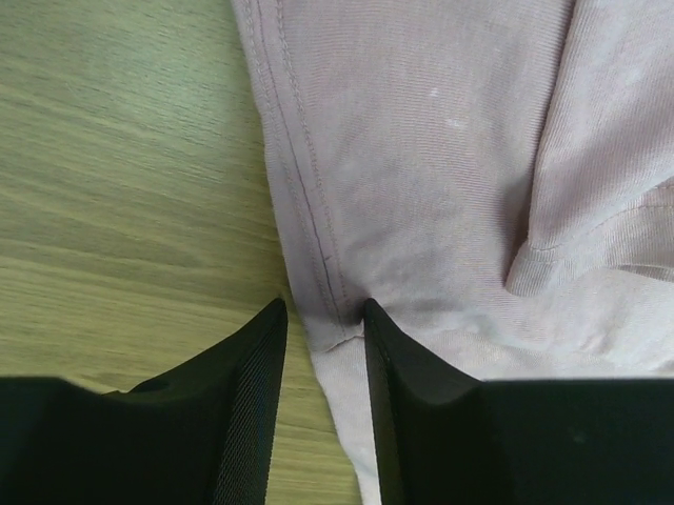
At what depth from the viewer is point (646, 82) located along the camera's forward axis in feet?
0.349

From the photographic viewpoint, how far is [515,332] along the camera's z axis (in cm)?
16.0

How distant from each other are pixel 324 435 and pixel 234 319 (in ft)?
0.288

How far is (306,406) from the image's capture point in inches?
7.45

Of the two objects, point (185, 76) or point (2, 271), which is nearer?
point (185, 76)

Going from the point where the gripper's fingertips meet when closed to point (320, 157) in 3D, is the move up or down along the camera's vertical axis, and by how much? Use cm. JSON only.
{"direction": "up", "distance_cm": 4.5}

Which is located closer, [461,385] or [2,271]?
[461,385]

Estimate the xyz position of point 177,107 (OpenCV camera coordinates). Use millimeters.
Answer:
(-43, -40, 109)

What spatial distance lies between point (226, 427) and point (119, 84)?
3.48 inches

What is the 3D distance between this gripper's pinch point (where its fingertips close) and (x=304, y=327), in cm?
1.2

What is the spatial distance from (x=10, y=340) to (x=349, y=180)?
0.143 m

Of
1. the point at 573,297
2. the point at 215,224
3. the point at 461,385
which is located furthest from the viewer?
the point at 573,297

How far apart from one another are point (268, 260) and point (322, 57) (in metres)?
0.066

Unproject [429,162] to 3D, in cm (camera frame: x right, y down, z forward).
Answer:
(2.6, -2.8, 12.0)

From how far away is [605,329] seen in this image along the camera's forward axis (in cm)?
16.4

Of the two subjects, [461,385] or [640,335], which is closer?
[461,385]

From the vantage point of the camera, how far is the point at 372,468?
0.723 feet

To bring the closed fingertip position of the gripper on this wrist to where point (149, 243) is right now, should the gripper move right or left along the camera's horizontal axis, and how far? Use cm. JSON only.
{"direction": "left", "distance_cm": 5.6}

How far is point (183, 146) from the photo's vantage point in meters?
0.115

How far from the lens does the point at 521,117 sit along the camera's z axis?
112mm

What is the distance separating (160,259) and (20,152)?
0.048 metres

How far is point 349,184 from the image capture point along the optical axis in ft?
0.402

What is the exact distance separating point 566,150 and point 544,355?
0.094m

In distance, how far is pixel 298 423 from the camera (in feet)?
0.647

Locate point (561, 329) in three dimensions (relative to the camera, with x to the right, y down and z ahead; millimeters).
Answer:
(88, 28, 162)

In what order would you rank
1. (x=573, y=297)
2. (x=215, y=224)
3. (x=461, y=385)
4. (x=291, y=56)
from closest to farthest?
1. (x=461, y=385)
2. (x=291, y=56)
3. (x=215, y=224)
4. (x=573, y=297)

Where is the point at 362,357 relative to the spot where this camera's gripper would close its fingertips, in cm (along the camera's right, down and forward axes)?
(1.5, 2.3, 1.6)
